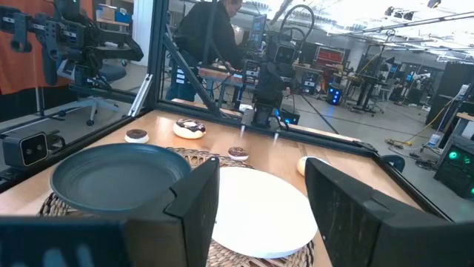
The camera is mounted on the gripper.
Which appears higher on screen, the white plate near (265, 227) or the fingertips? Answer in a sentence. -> The fingertips are higher in the picture.
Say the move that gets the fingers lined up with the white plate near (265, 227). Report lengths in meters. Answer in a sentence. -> Move 0.029 m to the right and 0.194 m down to align with the white plate near (265, 227).
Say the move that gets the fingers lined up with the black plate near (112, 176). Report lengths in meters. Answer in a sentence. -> Move 0.210 m to the left and 0.144 m down to align with the black plate near (112, 176).
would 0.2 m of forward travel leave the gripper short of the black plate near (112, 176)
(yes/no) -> Yes
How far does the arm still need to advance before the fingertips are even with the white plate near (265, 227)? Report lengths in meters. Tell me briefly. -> Roughly 0.181 m ahead of the tips.
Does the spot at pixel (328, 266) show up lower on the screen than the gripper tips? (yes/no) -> Yes.
